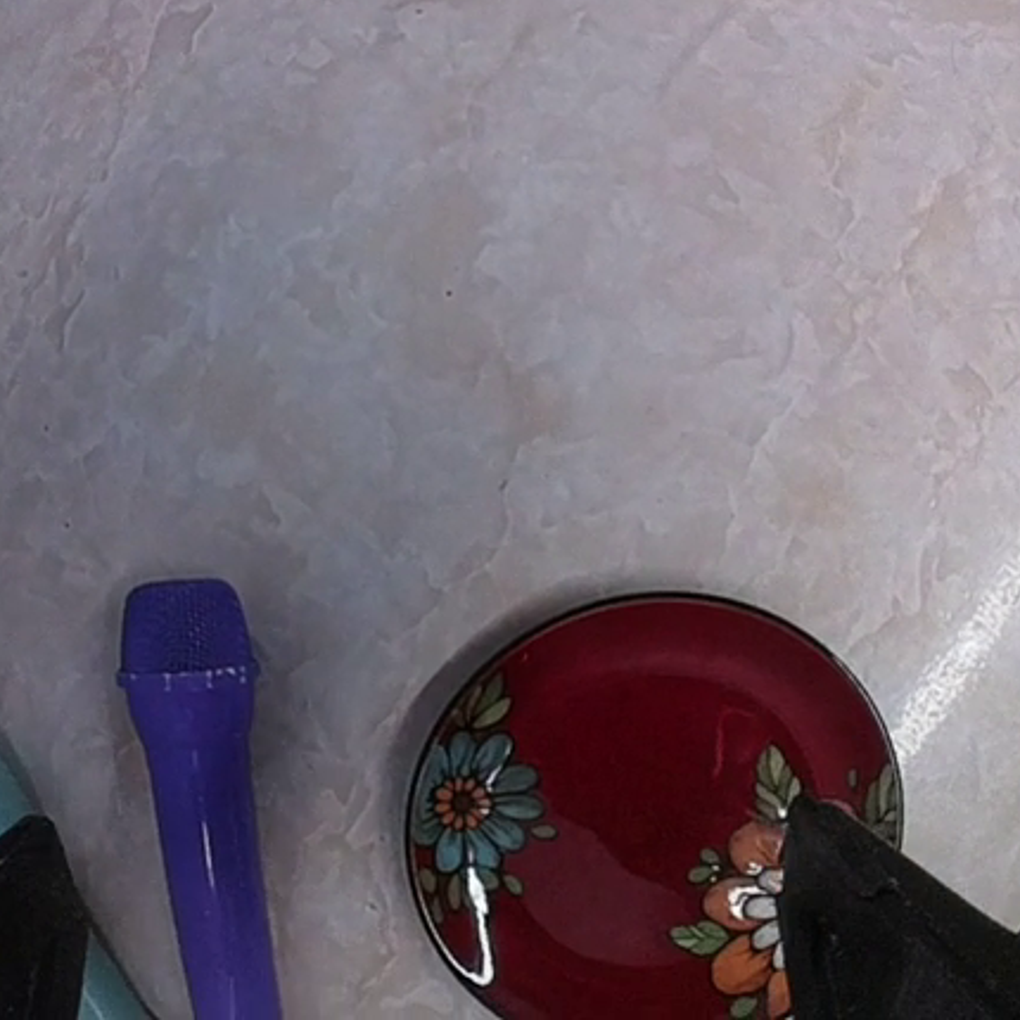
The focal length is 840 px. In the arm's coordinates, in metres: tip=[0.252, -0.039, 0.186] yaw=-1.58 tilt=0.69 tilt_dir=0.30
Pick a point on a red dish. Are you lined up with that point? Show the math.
Red dish: at (608, 781)
Spot straight below the gripper: (559, 708)
Gap right in the picture ≈ 0.015 m
Gap up in the picture ≈ -0.026 m
Picture right, in the arm's axes = (cos(yaw), sin(yaw)) = (cos(-1.58), sin(-1.58)) = (-0.009, -1.000)
Picture up, in the arm's axes = (-sin(yaw), cos(yaw)) = (1.000, -0.009)
Move = gap right × picture right + gap up × picture up = 0.015 × (-0.009, -1.000) + (-0.026) × (1.000, -0.009) = (-0.026, -0.015) m
Goal = tip + move = (0.252, -0.039) + (-0.026, -0.015) = (0.226, -0.054) m
Distance to move = √((-0.026)² + (-0.015)²) = 0.030 m
Lined up (within 0.02 m)? 0.030 ≥ 0.02, so no
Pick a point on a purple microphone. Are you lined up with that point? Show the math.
Purple microphone: at (186, 646)
Spot straight below the gripper: (559, 708)
Gap right in the picture ≈ -0.113 m
Gap up in the picture ≈ 0.021 m
Picture right, in the arm's axes = (cos(yaw), sin(yaw)) = (cos(-1.58), sin(-1.58)) = (-0.009, -1.000)
Picture up, in the arm's axes = (-sin(yaw), cos(yaw)) = (1.000, -0.009)
Move = gap right × picture right + gap up × picture up = -0.113 × (-0.009, -1.000) + 0.021 × (1.000, -0.009) = (0.022, 0.113) m
Goal = tip + move = (0.252, -0.039) + (0.022, 0.113) = (0.274, 0.074) m
Distance to move = √(0.022² + 0.113²) = 0.115 m
Lined up (within 0.02 m)? 0.115 ≥ 0.02, so no
